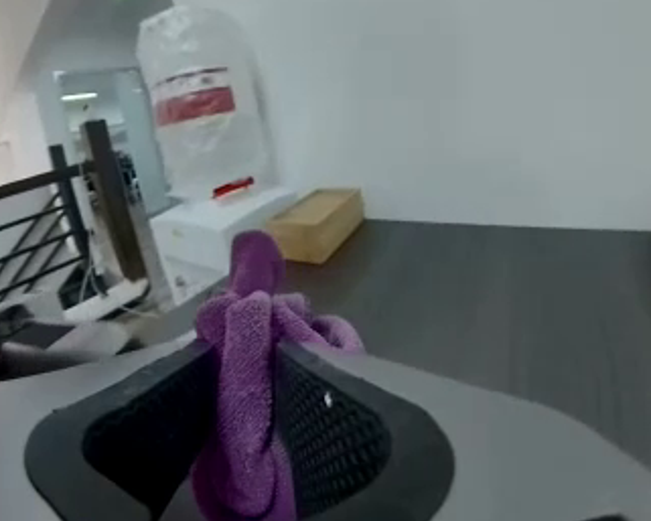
Between point (x=323, y=116) and point (x=485, y=94), the one that comes first in depth is point (x=485, y=94).
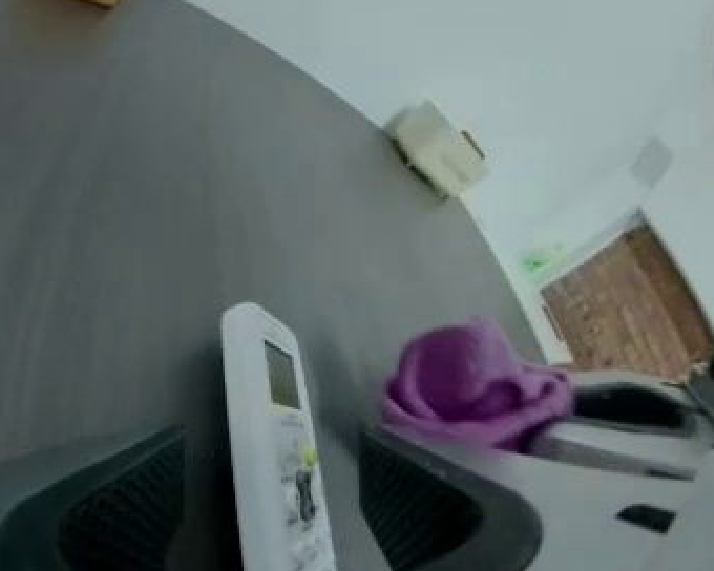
Between point (x=395, y=324) and point (x=309, y=273), the one that comes first in depth is point (x=309, y=273).
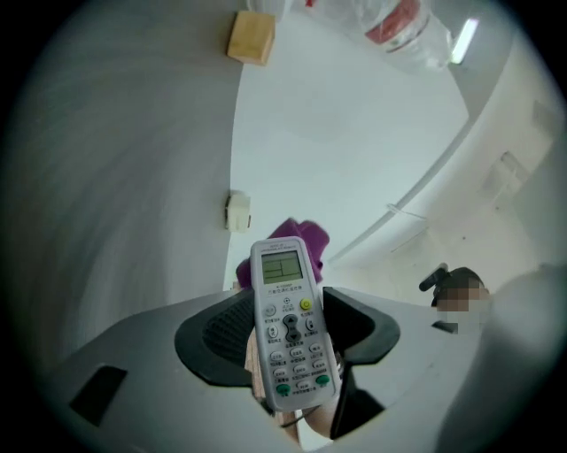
Between point (x=266, y=203) and point (x=221, y=180), the one that comes first in depth is point (x=221, y=180).
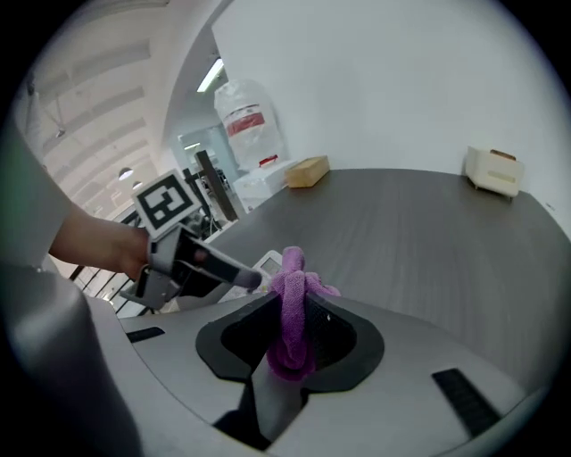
Between point (x=310, y=334) and point (x=373, y=175), the one that comes first in depth is point (x=310, y=334).
